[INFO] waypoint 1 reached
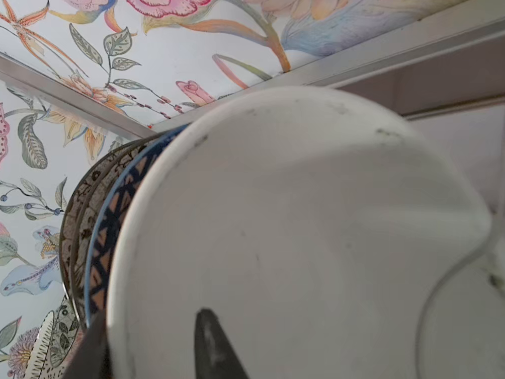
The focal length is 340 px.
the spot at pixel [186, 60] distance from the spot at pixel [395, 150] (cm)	33
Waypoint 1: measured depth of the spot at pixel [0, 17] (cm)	40
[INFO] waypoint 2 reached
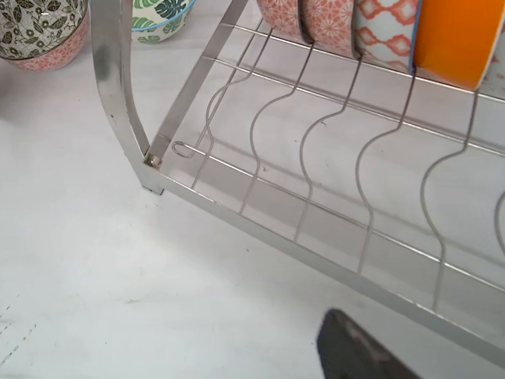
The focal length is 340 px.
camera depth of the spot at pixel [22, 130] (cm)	30
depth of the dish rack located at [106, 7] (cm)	14
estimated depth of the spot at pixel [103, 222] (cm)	28
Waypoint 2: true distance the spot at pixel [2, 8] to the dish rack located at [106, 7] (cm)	27
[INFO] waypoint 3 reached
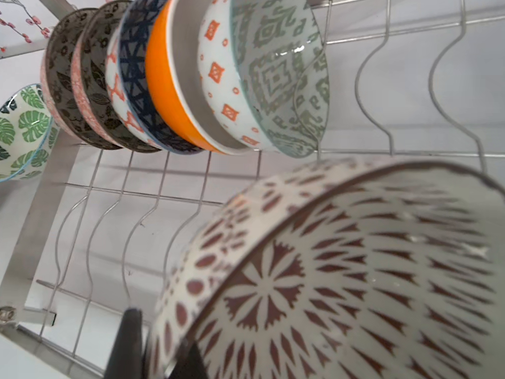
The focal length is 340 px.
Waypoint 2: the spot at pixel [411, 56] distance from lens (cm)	26
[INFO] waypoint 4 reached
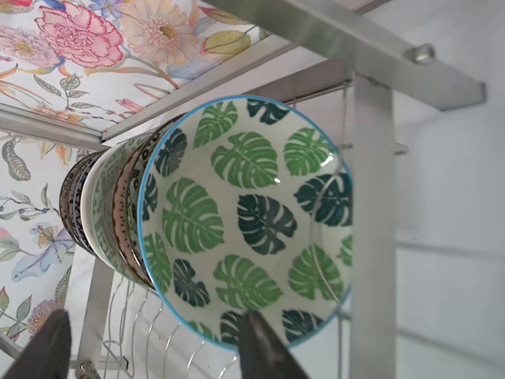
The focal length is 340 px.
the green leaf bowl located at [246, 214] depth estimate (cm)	23
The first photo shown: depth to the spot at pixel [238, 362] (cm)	8
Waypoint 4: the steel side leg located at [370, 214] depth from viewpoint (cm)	17
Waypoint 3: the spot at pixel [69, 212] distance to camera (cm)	33
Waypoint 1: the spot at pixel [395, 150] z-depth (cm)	12
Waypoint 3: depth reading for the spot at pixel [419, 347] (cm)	14
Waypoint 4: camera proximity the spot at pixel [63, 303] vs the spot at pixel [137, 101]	spot at pixel [137, 101]
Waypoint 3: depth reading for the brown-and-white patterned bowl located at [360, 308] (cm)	14
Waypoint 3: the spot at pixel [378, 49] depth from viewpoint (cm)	29
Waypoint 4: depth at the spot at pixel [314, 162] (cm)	22
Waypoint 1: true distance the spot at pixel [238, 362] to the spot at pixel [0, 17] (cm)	55
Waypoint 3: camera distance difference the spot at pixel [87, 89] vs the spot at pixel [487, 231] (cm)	9
